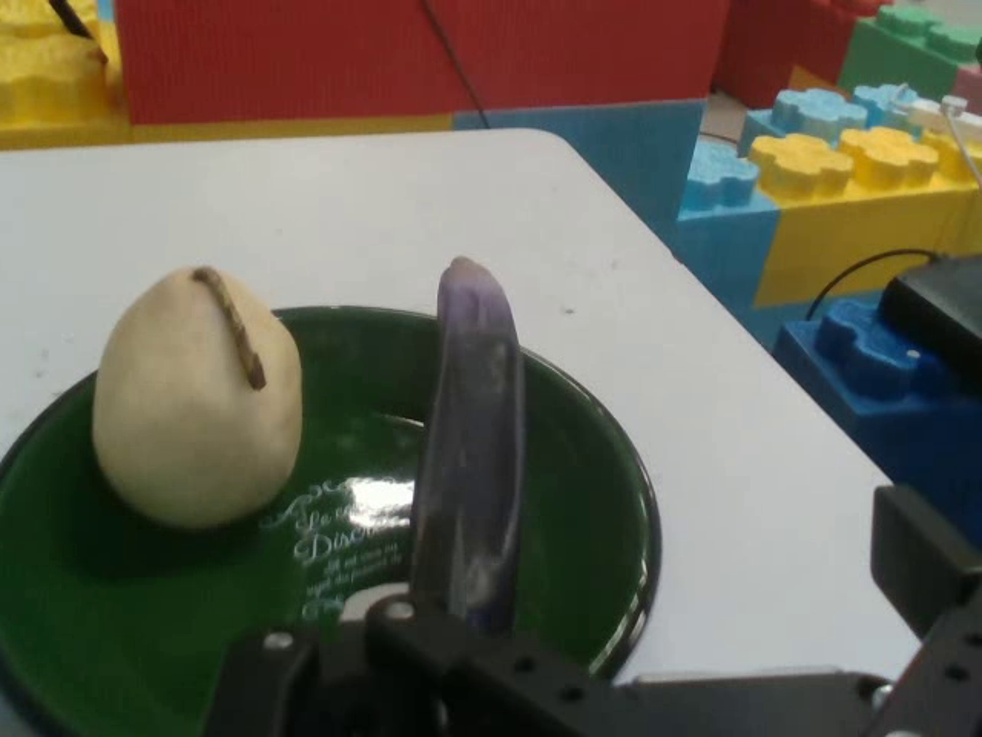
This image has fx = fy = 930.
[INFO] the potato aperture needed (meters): 0.067
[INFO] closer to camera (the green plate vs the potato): potato
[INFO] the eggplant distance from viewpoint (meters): 0.315
